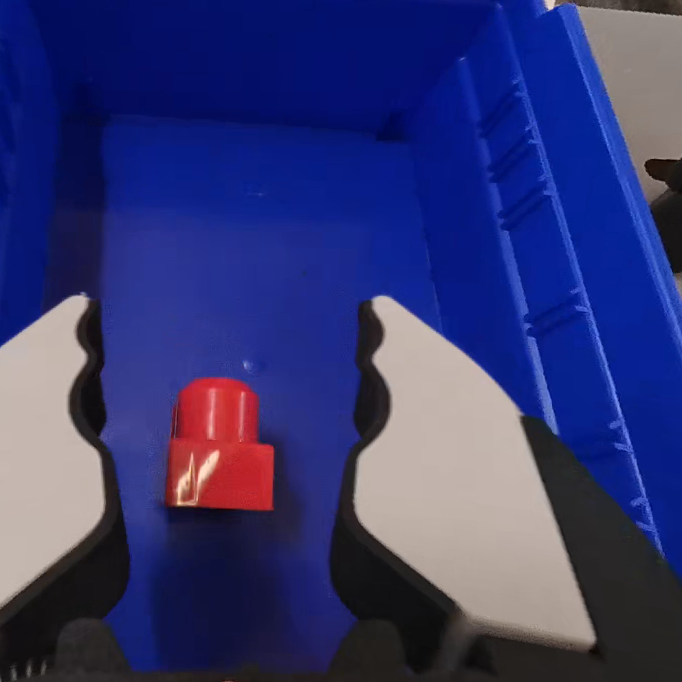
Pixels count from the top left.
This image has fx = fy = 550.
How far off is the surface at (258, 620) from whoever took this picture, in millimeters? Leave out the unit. 206
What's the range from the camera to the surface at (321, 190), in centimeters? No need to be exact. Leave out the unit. 28
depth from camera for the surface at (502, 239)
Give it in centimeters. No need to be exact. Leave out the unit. 24
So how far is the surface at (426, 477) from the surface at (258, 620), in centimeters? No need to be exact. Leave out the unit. 16
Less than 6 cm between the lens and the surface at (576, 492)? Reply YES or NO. NO
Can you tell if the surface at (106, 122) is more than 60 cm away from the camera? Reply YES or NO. NO
